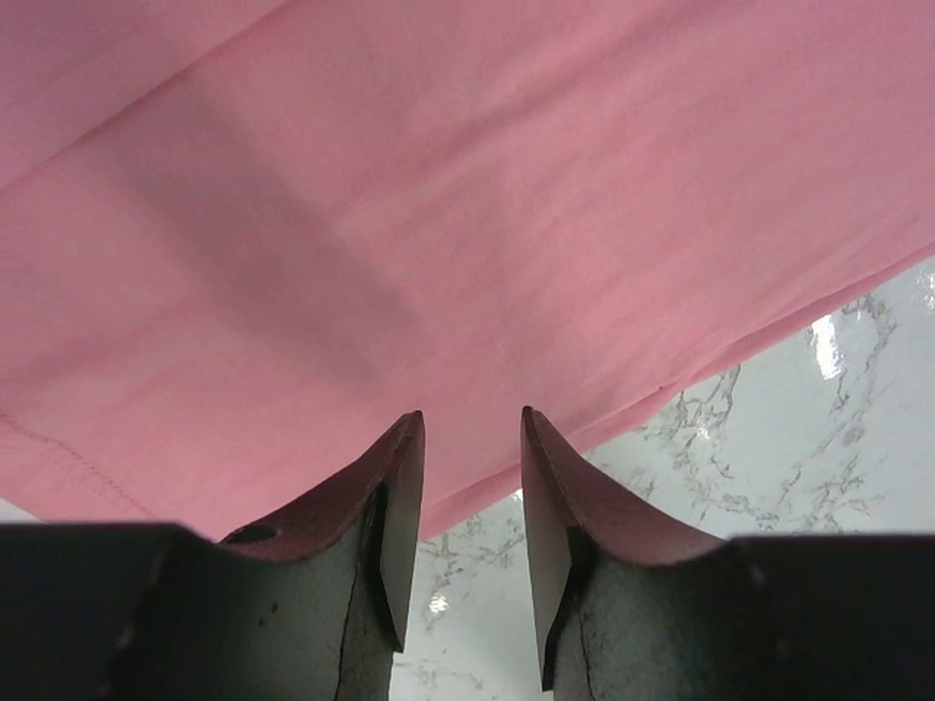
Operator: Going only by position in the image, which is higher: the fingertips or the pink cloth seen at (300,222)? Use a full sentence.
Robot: The pink cloth seen at (300,222) is higher in the image.
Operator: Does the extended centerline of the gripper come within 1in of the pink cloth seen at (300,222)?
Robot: no
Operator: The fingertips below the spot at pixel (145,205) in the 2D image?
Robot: Yes.
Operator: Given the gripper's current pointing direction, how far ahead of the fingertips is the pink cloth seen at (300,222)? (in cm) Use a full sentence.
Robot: Along where the gripper points, the separation between its tips and the pink cloth seen at (300,222) is 5cm.
